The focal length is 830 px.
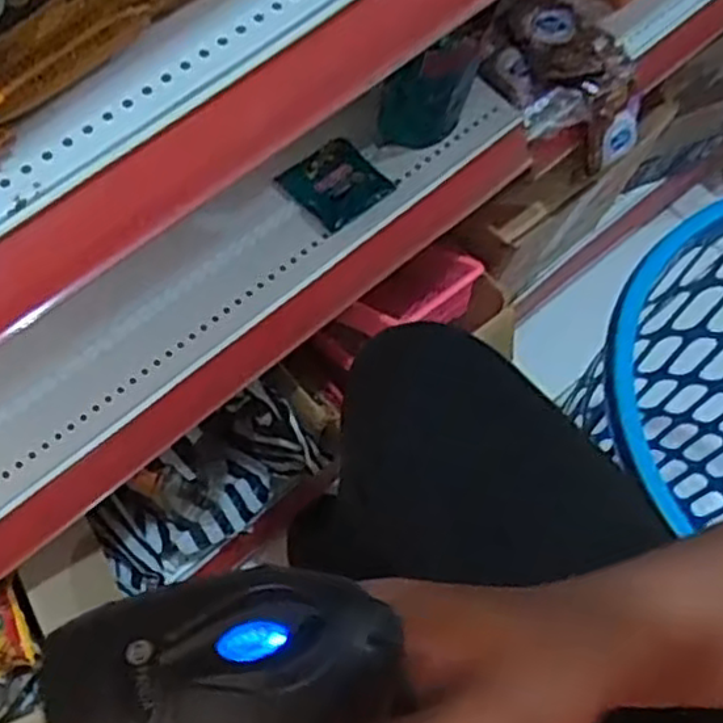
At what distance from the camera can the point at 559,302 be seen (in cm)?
151.0

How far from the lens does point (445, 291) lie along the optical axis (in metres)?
0.996

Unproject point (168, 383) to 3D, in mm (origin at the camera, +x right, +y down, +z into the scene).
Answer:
(-159, 20, 667)

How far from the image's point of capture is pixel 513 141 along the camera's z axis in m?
0.872

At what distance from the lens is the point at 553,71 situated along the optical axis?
914 mm

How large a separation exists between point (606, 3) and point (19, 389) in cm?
72.1

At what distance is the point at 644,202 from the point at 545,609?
125.2 cm

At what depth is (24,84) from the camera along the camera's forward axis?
401 millimetres

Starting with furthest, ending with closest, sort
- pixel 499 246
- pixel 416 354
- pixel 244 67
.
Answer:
pixel 499 246, pixel 416 354, pixel 244 67

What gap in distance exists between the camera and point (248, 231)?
29.62 inches

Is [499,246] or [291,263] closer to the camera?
[291,263]

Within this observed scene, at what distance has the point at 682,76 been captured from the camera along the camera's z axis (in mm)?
1126

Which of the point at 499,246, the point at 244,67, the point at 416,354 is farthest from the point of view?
the point at 499,246

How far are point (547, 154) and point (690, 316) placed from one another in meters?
0.234

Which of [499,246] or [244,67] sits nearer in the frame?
[244,67]

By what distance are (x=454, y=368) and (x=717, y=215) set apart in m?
0.271

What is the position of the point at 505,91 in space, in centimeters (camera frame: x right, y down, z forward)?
(12.4, -24.1, 88.3)

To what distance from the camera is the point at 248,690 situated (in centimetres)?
19.1

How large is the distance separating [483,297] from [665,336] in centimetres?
19.6

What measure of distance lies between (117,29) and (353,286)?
0.409 m

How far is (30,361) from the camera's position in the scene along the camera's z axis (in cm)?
65.5

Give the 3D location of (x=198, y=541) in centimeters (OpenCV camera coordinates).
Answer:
(-19.5, 21.5, 95.1)
